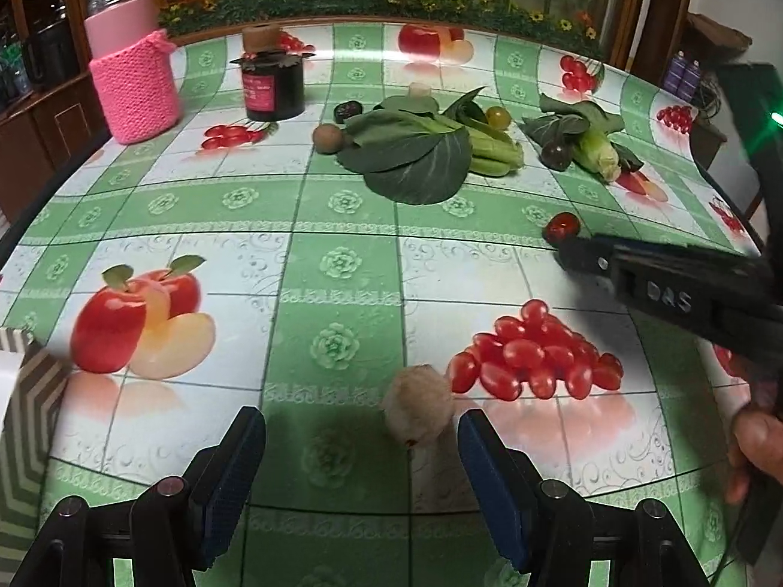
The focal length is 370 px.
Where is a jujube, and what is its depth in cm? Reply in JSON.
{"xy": [561, 227], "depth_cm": 19.1}
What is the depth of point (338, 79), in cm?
35.2
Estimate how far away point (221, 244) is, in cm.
19.3
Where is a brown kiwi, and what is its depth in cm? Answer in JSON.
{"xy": [327, 138], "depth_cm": 23.8}
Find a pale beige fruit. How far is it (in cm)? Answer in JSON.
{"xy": [417, 406], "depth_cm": 12.2}
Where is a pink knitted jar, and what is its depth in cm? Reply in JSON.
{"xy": [133, 76], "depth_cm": 22.4}
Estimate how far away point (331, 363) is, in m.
0.153
